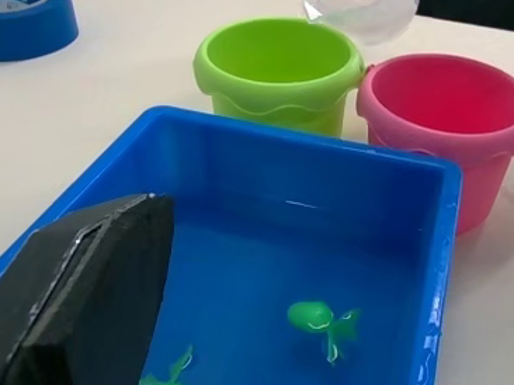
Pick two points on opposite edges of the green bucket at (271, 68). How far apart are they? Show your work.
Real size ≈ 11.1 cm
Edge pixels: (195, 53), (357, 86)
Size in pixels = sqrt((357 - 195)^2 + (86 - 53)^2) = 165 px
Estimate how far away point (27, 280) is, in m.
0.062
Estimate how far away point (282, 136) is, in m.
0.323
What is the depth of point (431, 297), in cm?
23.8
